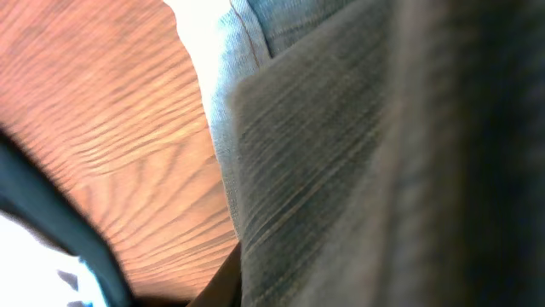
Q1. Please compare the surface at <151, 261> and the surface at <183, 69> and say which is nearer to the camera. Use a full sentence.
A1. Depth-wise, of the surface at <151, 261> and the surface at <183, 69>, the nearer is the surface at <183, 69>.

Q2. How far is the surface at <66, 195> from where the picture was taken (centimeters)? Use a full sentence.
A2. The surface at <66, 195> sits 20.9 cm from the camera.

Q3. Work out how far the surface at <152, 92> is from the camera's viewpoint. Report lengths in centimeters. Use a full sentence.
A3. The range from the camera to the surface at <152, 92> is 14.6 cm.

Q4. How long would a straight line from the surface at <152, 92> to the surface at <96, 246> be (centimeters)? Use a full sentence.
A4. Measured point to point, the surface at <152, 92> and the surface at <96, 246> are 15.1 cm apart.

Q5. What's the distance from my viewpoint to the surface at <96, 246> (centimeters)? Use a full sentence.
A5. The camera sees the surface at <96, 246> at a depth of 22.0 cm.

Q6. how far is the surface at <151, 261> from the surface at <137, 71> in real life
Report lengths in centimeters. Use a full sentence.
A6. The surface at <151, 261> lies at a distance from the surface at <137, 71> of about 15.5 cm.

Q7. Camera distance of the surface at <122, 130> (centimeters)? Use a full sentence.
A7. In camera coordinates, the surface at <122, 130> has a depth of 16.4 cm.

Q8. Depth estimate for the surface at <137, 71>, please. Report lengths in centimeters. Use a full sentence.
A8. The distance from the camera to the surface at <137, 71> is 14.2 cm.

